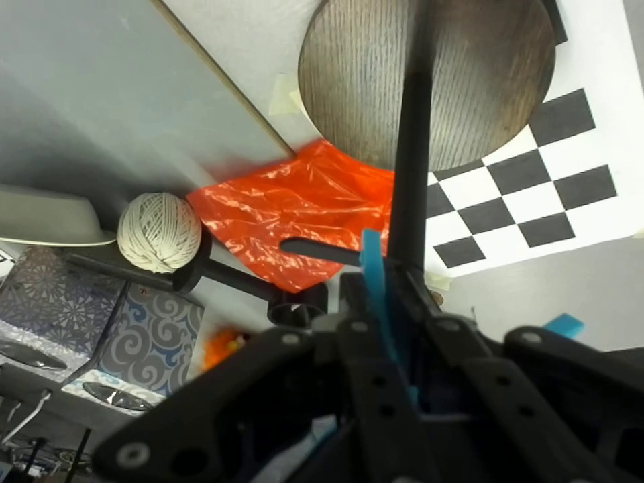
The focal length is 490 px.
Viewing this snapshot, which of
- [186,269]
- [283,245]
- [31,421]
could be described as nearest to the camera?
[283,245]

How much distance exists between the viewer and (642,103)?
0.36 meters

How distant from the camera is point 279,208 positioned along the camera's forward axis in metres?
0.44

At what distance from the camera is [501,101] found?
0.33 metres

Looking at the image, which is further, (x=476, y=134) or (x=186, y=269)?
(x=186, y=269)

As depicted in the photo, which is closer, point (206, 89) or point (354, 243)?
point (206, 89)

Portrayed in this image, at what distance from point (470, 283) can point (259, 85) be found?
0.31m

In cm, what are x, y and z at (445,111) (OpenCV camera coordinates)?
(8.2, -8.7, 34.0)

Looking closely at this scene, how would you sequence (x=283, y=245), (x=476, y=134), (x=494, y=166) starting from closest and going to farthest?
(x=476, y=134)
(x=494, y=166)
(x=283, y=245)

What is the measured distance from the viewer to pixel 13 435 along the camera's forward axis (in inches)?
155.12

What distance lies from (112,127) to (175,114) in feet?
0.22

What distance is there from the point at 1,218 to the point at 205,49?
0.23m

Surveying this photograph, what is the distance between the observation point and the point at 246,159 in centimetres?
43.8

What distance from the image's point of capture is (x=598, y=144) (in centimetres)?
38.8

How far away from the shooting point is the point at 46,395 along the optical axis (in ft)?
11.93

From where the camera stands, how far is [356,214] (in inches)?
17.47

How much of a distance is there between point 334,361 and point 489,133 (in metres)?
0.28

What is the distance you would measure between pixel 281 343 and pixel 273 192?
319 mm

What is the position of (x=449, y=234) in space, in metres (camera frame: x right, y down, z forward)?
(0.121, -0.007, 0.483)

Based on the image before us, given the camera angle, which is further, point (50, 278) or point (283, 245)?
point (50, 278)

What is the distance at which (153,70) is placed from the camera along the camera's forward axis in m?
0.38

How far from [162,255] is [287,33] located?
231 millimetres

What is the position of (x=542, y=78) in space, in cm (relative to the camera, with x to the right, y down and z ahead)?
(13.5, -10.0, 31.6)
